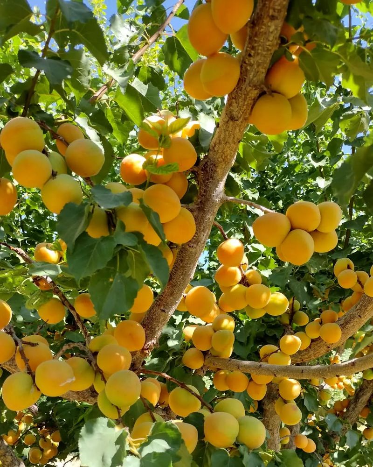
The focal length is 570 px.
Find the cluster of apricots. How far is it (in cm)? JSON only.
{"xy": [300, 230], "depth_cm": 68.4}
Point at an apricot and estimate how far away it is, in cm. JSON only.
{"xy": [205, 31], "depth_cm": 56.0}
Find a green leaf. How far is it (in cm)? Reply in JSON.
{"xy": [47, 66], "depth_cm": 55.6}
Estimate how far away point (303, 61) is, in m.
0.544
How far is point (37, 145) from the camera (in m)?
0.571
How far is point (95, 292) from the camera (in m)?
0.534
